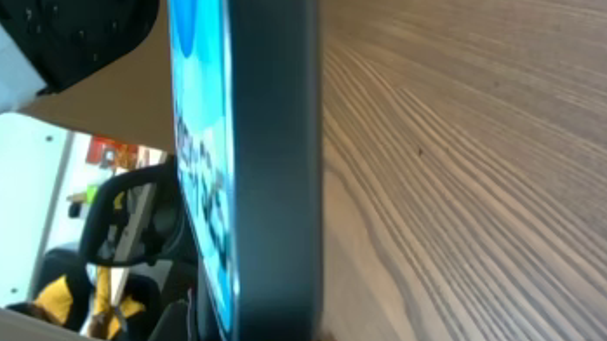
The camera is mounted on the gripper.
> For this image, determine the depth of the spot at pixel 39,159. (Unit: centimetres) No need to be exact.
Looks like 223 cm.
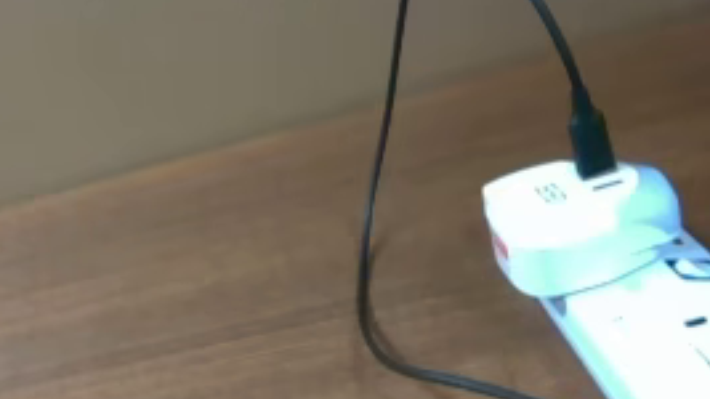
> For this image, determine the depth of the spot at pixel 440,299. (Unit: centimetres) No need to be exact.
Looks like 42 cm.
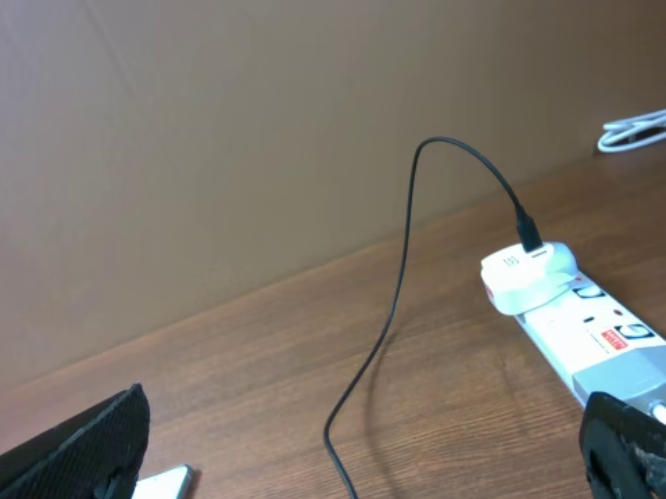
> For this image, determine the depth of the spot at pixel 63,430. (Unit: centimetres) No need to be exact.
Looks like 7 cm.
